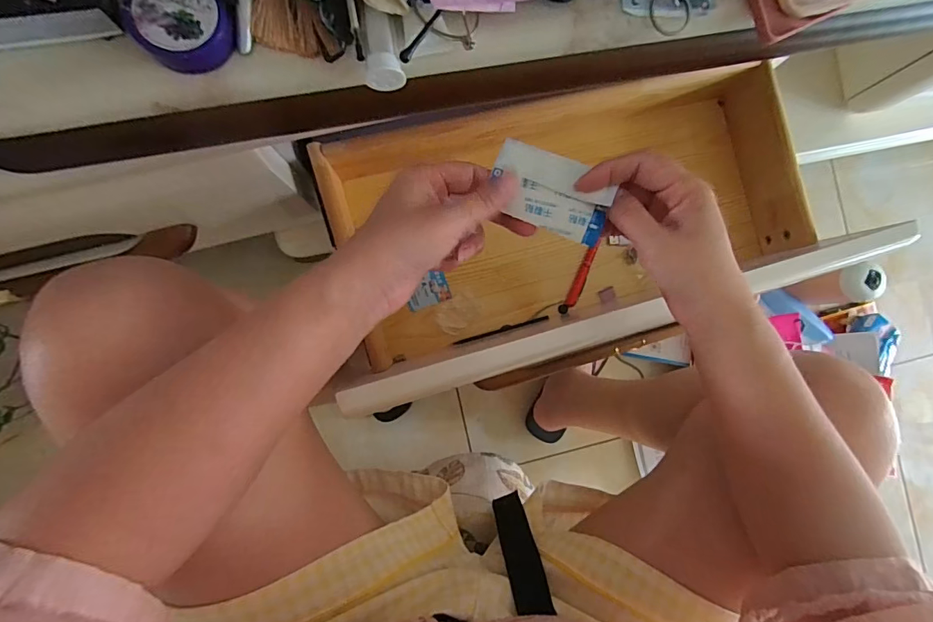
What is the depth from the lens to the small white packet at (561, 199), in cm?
30.7
